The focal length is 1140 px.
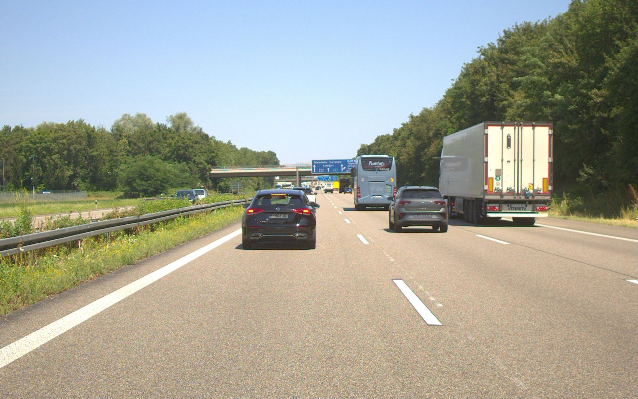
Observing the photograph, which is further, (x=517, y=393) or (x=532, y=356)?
(x=532, y=356)

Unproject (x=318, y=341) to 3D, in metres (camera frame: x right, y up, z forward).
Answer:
(0.02, -1.45, 11.38)

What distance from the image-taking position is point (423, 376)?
9.31 meters

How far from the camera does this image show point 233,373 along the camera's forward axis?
945 cm

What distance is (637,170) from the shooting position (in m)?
59.7

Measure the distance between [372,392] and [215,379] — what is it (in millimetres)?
1340

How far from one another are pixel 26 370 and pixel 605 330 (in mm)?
6234

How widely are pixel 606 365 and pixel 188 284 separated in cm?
907

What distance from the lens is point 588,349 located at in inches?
433

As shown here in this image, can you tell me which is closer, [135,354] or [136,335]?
[135,354]

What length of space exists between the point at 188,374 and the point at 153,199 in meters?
27.6

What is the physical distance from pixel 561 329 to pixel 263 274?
826 centimetres

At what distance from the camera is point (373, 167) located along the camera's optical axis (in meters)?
70.9

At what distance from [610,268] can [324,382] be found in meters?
13.9

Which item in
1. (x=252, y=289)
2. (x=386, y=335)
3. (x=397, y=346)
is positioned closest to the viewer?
(x=397, y=346)

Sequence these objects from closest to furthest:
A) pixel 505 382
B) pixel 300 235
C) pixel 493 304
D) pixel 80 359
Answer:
pixel 505 382 → pixel 80 359 → pixel 493 304 → pixel 300 235

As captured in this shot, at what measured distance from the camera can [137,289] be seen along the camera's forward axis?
17.1 m

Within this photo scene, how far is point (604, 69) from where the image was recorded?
69.0 meters

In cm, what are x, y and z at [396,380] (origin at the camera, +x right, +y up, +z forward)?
(65, -149, 925)

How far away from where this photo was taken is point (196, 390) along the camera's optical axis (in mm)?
8629

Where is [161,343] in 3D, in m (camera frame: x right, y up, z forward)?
(-1.53, -1.45, 11.22)

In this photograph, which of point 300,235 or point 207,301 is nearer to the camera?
point 207,301

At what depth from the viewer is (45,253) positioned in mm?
21653
